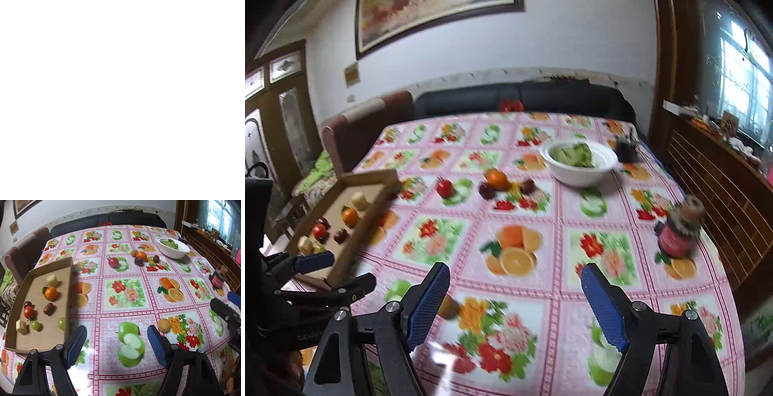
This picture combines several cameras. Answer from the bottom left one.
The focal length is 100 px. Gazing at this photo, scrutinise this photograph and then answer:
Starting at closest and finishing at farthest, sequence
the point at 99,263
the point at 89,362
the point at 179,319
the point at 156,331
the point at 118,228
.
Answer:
1. the point at 156,331
2. the point at 89,362
3. the point at 179,319
4. the point at 99,263
5. the point at 118,228

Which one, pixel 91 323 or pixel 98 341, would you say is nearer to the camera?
pixel 98 341

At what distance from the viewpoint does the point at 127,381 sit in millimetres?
117

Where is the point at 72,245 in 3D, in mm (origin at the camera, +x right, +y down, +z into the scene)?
(-233, -258, 399)

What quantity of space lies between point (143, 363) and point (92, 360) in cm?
8.6

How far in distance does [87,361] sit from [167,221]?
6.554 feet

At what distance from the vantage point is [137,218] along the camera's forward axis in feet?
3.633

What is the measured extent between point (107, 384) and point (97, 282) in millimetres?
238

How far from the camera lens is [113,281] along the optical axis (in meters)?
0.261

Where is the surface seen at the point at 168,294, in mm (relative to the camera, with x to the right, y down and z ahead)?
(123, -10, 232)

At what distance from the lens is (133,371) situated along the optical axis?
129 mm

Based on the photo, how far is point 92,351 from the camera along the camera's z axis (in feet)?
0.502

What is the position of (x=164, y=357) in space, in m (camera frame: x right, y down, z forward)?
(0.036, 0.047, 0.063)

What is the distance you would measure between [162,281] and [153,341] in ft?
0.681

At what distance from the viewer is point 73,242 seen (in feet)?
1.335

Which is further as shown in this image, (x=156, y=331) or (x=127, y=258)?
(x=127, y=258)

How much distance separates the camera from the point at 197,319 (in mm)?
180

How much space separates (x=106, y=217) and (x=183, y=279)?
55.85 inches

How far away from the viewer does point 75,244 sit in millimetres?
402

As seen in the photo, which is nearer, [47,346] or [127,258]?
[47,346]

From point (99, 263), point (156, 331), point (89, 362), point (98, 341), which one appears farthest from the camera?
point (99, 263)

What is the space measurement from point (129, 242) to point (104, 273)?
24.9 centimetres

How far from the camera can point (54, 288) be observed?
8.33 inches
